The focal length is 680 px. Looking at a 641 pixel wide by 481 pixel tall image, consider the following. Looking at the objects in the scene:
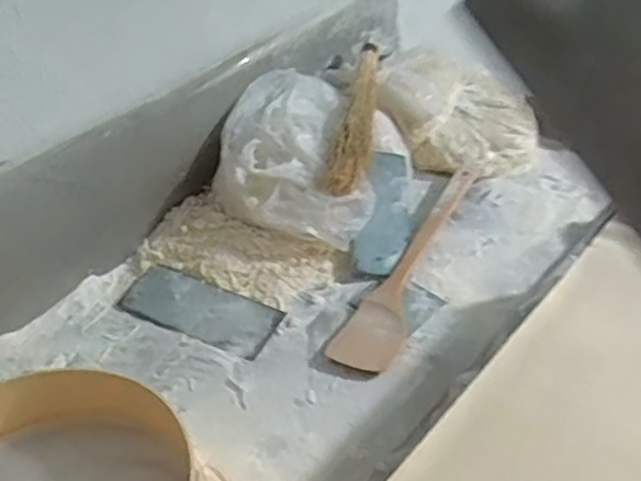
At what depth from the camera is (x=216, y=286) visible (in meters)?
0.83

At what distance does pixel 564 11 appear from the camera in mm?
380

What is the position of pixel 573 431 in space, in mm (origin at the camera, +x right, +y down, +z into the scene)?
(197, 149, 530)

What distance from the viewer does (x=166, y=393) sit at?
2.350 ft

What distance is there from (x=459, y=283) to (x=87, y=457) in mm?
444

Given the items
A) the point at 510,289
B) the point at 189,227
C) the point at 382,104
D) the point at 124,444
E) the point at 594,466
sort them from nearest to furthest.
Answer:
the point at 594,466
the point at 124,444
the point at 510,289
the point at 189,227
the point at 382,104

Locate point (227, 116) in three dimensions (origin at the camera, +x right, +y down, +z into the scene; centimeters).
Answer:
(-12.3, -16.4, 90.3)

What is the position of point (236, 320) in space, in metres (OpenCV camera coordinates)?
(-0.097, 0.092, 0.783)

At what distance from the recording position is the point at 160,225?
0.90 meters

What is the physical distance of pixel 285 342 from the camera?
0.76 metres

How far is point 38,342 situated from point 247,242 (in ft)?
0.89

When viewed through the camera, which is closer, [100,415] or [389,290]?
[100,415]

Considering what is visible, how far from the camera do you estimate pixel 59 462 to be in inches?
24.29

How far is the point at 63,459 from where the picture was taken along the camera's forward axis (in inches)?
24.33

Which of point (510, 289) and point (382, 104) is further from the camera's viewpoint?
point (382, 104)

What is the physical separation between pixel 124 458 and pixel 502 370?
1.132 ft

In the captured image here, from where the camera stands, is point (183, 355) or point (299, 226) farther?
point (299, 226)

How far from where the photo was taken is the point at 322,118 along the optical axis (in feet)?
2.98

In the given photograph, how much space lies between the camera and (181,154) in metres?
0.88

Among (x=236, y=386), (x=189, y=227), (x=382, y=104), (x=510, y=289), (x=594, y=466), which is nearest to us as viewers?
(x=594, y=466)

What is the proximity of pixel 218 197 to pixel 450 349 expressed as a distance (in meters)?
0.36

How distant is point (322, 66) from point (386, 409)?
0.55 meters

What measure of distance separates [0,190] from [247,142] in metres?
0.29
